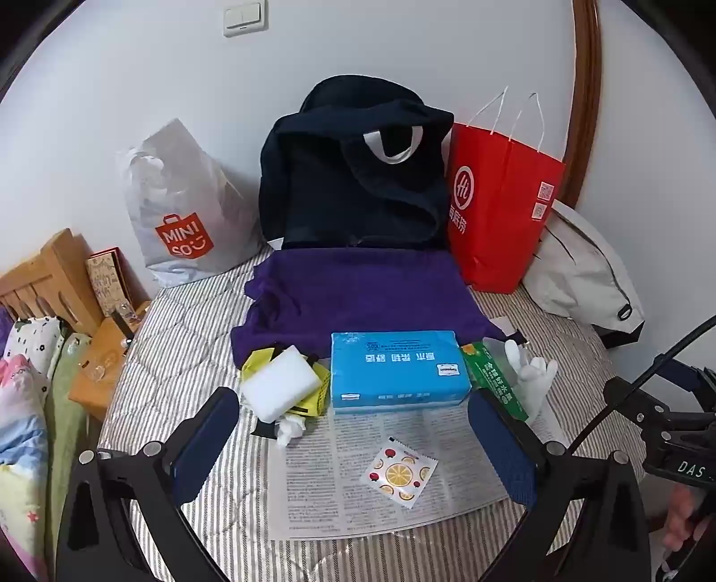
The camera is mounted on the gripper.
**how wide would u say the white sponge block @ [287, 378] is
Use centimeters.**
5.3 centimeters

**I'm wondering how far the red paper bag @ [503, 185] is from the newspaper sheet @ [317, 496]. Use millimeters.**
471 millimeters

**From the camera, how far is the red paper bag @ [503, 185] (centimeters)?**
33.3 centimeters

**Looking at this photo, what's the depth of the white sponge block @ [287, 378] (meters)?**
0.282 meters

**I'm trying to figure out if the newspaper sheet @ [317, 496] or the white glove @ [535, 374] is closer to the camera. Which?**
the newspaper sheet

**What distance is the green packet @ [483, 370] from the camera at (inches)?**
11.8 inches

